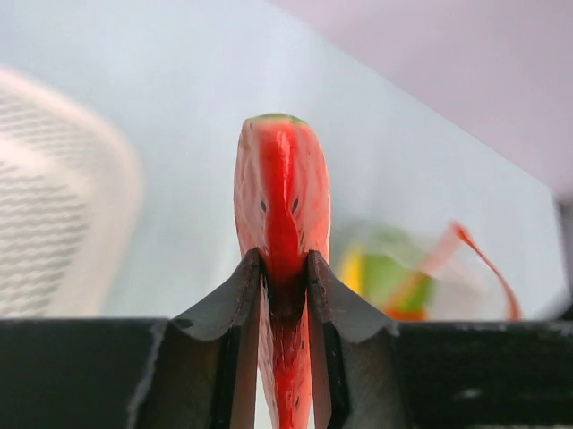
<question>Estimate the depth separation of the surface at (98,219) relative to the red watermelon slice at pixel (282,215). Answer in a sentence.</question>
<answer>The depth gap between the red watermelon slice at pixel (282,215) and the farther surface at (98,219) is 0.212 m.</answer>
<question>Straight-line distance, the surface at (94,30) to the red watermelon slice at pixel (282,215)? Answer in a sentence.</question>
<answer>The 3D distance between the surface at (94,30) and the red watermelon slice at pixel (282,215) comes to 0.399 m.</answer>
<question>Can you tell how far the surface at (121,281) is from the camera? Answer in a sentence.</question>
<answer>The surface at (121,281) appears at a camera distance of 0.328 m.</answer>
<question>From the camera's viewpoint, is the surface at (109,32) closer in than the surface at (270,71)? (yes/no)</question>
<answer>Yes</answer>
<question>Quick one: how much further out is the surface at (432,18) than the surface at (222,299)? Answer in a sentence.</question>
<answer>How much farther the surface at (432,18) is than the surface at (222,299) from the camera: 0.434 m.</answer>
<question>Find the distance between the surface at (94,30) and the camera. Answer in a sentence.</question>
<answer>The surface at (94,30) appears at a camera distance of 0.391 m.</answer>
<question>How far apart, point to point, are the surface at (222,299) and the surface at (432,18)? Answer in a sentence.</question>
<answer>The distance from the surface at (222,299) to the surface at (432,18) is 0.588 m.</answer>
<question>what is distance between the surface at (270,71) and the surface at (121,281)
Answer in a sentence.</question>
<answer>As the crow flies, the surface at (270,71) to the surface at (121,281) is 0.339 m.</answer>
